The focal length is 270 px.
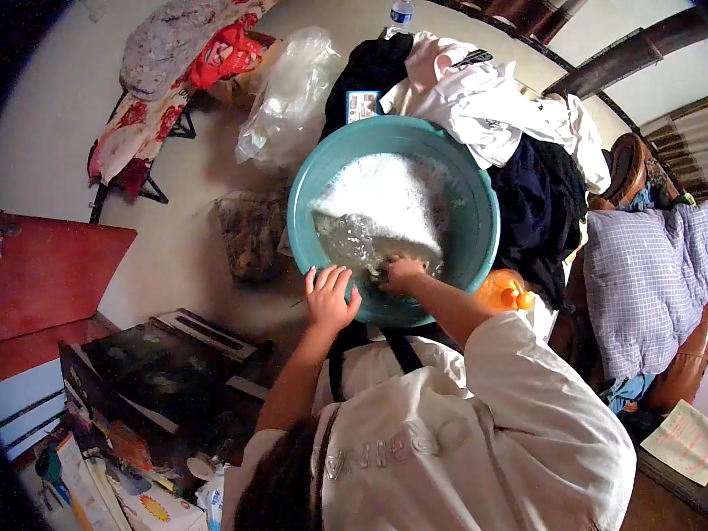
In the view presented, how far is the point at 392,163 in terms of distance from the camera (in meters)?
0.60

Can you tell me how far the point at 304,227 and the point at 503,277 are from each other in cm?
40.2

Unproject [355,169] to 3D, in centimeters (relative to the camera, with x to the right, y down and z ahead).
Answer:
(0.1, -21.8, 58.9)

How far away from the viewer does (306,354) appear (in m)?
0.43

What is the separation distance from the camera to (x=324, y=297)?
1.499ft

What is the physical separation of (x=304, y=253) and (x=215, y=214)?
0.88m

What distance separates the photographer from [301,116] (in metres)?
0.72

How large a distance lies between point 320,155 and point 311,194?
83 mm

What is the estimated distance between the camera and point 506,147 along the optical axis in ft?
1.50

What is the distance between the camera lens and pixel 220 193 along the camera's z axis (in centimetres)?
119.3

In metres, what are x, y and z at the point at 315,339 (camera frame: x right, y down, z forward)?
(-0.065, 0.122, 0.439)

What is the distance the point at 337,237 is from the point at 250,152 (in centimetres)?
55.5

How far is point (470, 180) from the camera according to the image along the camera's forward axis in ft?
1.72

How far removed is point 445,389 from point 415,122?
1.543 feet

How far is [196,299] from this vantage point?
1.15m

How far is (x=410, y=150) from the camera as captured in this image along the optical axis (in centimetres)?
56.1

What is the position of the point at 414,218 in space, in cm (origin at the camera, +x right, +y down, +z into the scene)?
(14.0, -11.2, 62.1)
